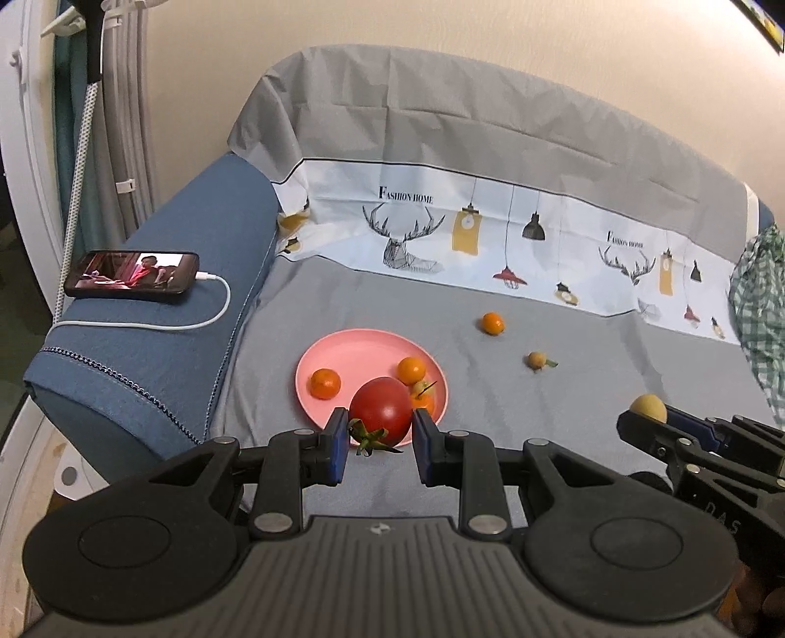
Any idea how far the grey cloth at <614, 359> is from the red tomato at <382, 404>? I need it in centimeters.
Answer: 64.2 centimeters.
Quick check: the orange fruit at <325, 382> wider than 2 centimeters?
Answer: Yes.
In this picture, how far from the camera is the orange fruit at <325, 382>? I need it in centimeters.
Answer: 44.8 centimeters.
